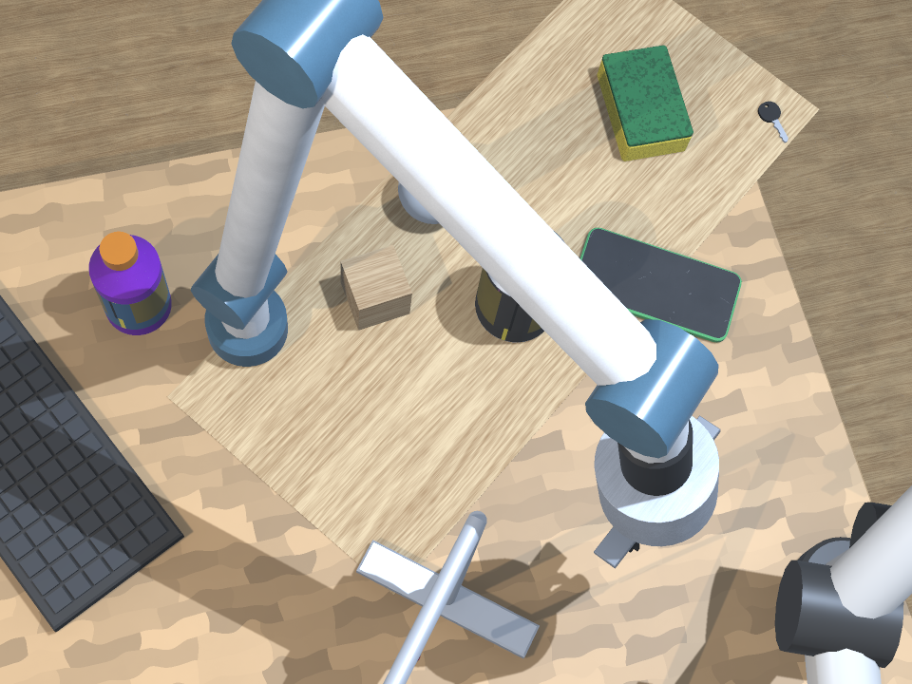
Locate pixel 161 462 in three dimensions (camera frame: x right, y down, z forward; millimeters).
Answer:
(-257, 105, 1241)

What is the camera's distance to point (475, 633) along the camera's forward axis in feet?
3.944

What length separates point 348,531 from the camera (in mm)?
1230

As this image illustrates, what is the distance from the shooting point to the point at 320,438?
1258mm

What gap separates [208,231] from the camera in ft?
4.332

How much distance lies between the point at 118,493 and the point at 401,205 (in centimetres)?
37.5

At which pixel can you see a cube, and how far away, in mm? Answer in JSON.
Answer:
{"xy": [375, 287], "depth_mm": 1258}

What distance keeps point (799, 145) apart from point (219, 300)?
1496 mm

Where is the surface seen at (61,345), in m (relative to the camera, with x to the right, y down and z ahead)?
(-0.354, 0.003, 1.271)

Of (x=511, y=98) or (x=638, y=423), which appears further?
(x=511, y=98)

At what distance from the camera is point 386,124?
29.32 inches

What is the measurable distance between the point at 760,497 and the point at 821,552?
0.254ft

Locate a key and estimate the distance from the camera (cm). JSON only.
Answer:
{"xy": [772, 117], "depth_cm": 140.3}

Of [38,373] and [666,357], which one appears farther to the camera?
[38,373]

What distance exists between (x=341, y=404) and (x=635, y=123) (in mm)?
388

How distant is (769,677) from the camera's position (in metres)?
1.214

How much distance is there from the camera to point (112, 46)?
2.364 meters

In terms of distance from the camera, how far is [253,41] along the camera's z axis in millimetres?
723

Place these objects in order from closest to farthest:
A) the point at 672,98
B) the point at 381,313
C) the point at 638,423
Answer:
1. the point at 638,423
2. the point at 381,313
3. the point at 672,98
